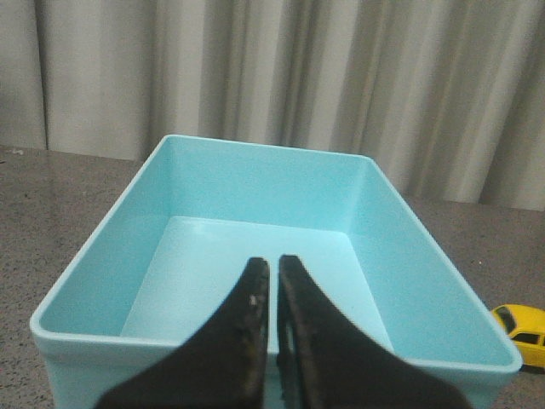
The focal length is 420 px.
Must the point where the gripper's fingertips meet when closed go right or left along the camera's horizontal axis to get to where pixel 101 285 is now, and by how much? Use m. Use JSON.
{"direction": "left", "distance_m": 0.113}

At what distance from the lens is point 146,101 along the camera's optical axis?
65.2cm

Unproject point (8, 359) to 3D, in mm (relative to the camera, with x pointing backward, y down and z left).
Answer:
(-303, 123, 189)

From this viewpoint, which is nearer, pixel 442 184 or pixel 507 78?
pixel 507 78

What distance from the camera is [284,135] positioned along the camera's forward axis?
681 millimetres

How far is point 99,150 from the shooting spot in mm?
674

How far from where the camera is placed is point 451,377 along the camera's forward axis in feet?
0.686

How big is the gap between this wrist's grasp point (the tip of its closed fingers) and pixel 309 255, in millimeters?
356

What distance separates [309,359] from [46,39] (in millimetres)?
687

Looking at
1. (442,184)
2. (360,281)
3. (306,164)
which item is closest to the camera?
(360,281)

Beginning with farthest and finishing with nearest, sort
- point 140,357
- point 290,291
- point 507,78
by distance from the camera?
point 507,78, point 140,357, point 290,291

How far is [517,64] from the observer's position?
609 mm

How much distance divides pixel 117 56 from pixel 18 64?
0.148m

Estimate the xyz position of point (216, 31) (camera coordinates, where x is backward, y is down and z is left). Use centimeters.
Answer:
(-60.8, -22.4, 8.1)

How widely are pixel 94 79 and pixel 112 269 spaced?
422mm

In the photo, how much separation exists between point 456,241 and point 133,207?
442 mm

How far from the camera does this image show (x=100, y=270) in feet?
0.902

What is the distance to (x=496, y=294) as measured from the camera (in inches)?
18.65

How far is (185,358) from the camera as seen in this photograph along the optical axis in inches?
2.51

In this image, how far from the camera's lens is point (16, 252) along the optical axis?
420 millimetres

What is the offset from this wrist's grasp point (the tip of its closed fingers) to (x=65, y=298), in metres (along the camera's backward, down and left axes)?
(-0.110, 0.026, 0.111)

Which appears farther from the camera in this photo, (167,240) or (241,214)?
(241,214)

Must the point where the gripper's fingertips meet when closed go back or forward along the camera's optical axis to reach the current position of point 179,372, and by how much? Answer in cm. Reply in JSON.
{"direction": "back", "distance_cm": 5.7}

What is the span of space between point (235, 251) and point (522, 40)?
50.1 cm

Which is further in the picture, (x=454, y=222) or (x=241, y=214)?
(x=454, y=222)

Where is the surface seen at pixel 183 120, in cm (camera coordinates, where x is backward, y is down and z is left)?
(-65.3, -10.4, 13.9)

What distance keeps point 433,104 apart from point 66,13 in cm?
55.2
